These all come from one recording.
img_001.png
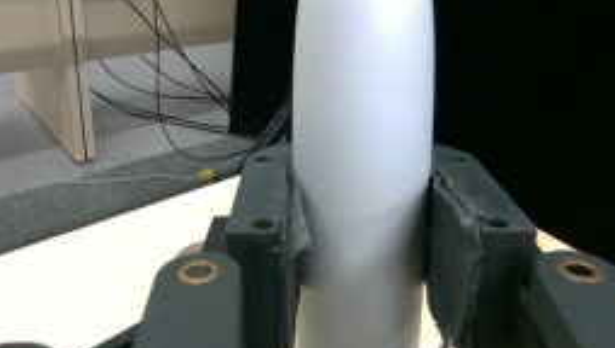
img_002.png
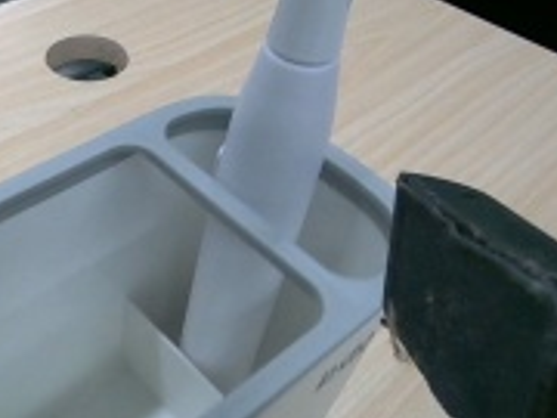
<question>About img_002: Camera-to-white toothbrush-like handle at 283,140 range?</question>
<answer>15.1 centimetres</answer>
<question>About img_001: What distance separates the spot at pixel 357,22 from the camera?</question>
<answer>8.0 centimetres</answer>
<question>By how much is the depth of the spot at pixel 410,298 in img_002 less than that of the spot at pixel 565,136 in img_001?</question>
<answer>72.9 centimetres</answer>
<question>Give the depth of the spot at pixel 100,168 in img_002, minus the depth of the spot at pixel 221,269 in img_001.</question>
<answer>9.8 centimetres</answer>
